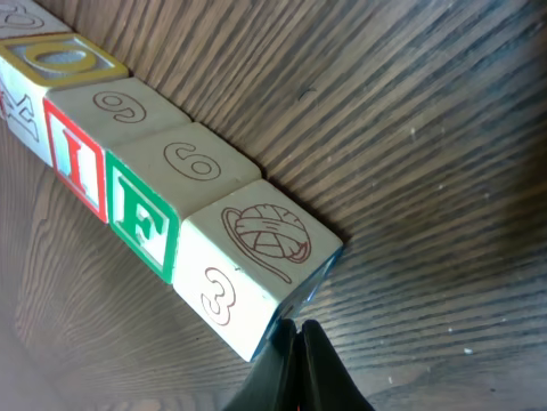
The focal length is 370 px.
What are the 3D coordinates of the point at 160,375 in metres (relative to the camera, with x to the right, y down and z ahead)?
(-0.078, 0.117, 0.259)

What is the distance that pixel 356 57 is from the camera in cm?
7.9

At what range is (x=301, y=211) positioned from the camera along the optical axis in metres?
0.105

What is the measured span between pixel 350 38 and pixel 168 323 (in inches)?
7.16

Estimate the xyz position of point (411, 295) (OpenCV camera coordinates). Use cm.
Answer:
(3.8, 2.4, 9.8)

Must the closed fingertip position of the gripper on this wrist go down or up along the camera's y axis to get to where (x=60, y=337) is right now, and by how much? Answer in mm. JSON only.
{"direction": "down", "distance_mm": 105}

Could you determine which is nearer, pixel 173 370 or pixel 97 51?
pixel 97 51

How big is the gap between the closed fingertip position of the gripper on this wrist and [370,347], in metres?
0.035

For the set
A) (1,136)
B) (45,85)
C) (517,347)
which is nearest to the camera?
(517,347)

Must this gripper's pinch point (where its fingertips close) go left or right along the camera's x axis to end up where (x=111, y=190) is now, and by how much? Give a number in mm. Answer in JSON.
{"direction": "left", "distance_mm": 52}

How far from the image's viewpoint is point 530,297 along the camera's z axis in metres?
0.078

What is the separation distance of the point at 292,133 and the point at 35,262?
0.314 m

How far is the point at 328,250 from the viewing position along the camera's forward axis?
0.098 metres

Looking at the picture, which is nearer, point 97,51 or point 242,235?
point 242,235

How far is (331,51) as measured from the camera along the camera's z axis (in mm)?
82

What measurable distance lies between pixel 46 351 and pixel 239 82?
0.550m

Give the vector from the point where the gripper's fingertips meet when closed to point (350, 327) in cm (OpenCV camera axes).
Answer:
(1.9, 0.5, 2.4)

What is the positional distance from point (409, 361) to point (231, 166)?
79 mm

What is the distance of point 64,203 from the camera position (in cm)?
22.2

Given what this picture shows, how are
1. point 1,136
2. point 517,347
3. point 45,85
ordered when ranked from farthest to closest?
point 1,136 → point 45,85 → point 517,347

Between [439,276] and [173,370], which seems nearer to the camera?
[439,276]

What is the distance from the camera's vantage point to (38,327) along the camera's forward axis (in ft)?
1.532

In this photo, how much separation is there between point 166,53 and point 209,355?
0.149 meters

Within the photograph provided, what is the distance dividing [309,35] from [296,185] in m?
0.040

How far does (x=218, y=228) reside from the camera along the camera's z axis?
0.309ft

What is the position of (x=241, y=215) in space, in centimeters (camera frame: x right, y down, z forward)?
(-0.8, 0.3, 9.9)

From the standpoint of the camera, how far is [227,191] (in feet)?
0.338
